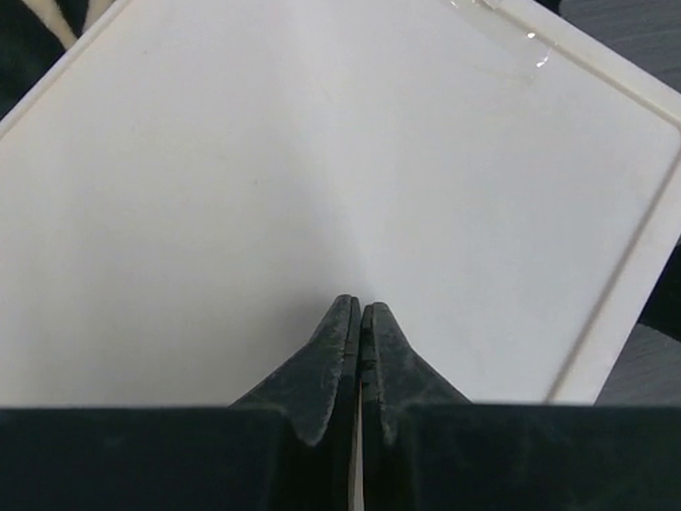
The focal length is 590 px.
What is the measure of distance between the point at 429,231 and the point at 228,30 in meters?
0.086

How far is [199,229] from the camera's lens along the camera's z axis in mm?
161

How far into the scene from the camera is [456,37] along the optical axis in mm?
179

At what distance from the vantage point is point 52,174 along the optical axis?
162 millimetres

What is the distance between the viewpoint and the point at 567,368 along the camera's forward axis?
156mm

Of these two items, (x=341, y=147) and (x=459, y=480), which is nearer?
(x=459, y=480)

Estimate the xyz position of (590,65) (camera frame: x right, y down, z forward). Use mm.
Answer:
(77, -58, 175)

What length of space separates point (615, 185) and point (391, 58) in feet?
0.252

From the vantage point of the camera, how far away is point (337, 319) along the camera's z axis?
124mm

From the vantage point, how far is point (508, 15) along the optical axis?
0.588ft

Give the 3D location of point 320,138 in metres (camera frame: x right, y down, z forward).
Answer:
(-0.006, -0.034, 0.170)

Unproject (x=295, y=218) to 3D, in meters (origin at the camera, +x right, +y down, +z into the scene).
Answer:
(-0.012, -0.010, 0.164)

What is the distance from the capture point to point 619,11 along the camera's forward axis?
1.514 ft

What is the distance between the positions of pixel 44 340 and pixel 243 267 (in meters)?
0.053

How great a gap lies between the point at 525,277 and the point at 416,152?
0.156 feet

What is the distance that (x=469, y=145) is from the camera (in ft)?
0.562

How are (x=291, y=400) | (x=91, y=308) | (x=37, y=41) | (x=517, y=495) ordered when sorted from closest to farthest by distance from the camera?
(x=517, y=495) < (x=291, y=400) < (x=91, y=308) < (x=37, y=41)

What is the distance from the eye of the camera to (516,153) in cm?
17.1

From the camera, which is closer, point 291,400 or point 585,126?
point 291,400

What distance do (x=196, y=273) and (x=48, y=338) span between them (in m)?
0.040

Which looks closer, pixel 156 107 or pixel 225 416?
pixel 225 416

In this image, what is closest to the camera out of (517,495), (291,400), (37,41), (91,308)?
(517,495)
